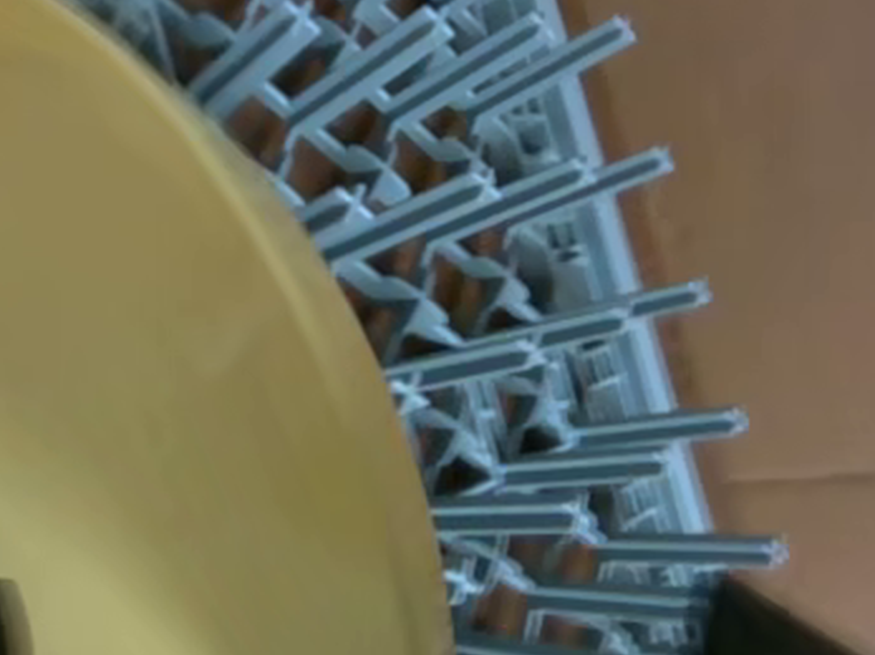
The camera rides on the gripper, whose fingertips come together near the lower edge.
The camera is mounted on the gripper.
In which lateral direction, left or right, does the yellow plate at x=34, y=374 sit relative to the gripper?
left

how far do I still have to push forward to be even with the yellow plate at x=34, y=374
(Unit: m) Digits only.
0.045

